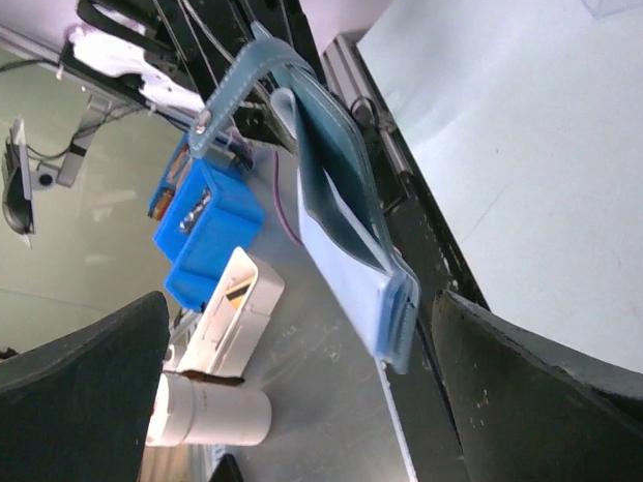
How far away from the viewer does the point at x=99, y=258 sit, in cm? 145.1 centimetres
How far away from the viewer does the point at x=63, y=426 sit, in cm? 7.9 centimetres
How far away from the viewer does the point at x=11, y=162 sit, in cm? 66.5 centimetres
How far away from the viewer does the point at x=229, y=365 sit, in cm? 69.0 centimetres
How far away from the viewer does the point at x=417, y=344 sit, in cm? 47.6 centimetres
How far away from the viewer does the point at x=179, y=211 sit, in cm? 86.8 centimetres
